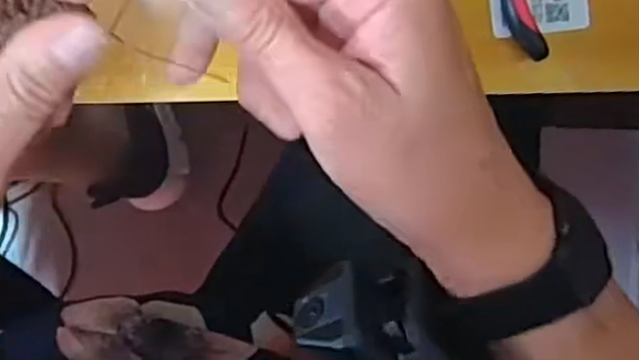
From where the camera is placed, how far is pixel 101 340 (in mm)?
353

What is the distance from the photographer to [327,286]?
0.877 ft

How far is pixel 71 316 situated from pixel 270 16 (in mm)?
217

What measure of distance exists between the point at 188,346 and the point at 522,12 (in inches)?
8.57

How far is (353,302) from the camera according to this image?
0.254m

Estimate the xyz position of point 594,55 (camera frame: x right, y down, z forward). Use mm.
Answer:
(136, -62, 393)

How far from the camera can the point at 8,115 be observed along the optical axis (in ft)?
0.662

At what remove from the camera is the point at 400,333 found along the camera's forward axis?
0.829 ft

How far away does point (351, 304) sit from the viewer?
0.835 feet

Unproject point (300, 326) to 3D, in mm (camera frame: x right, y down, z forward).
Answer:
(-7, 49, 267)

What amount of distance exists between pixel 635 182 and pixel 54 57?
1.941ft

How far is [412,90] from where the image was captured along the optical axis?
215 millimetres

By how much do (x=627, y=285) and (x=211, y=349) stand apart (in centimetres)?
48.3

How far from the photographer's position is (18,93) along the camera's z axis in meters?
0.202

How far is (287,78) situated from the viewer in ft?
0.720

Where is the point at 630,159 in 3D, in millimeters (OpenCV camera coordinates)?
(263, -19, 681)
